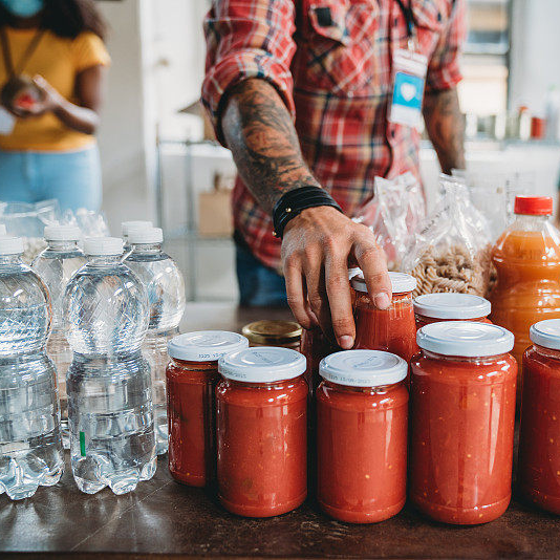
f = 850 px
The clear plastic water bottle seen at <109, 373> measures 6.7 centimetres across.
Width-wise, the glass jar of tomato sauce seen at <461, 422> comes in at 7.5 centimetres.
From the viewpoint of this photo, the clear plastic water bottle seen at <109, 373> is 69.2 centimetres away.
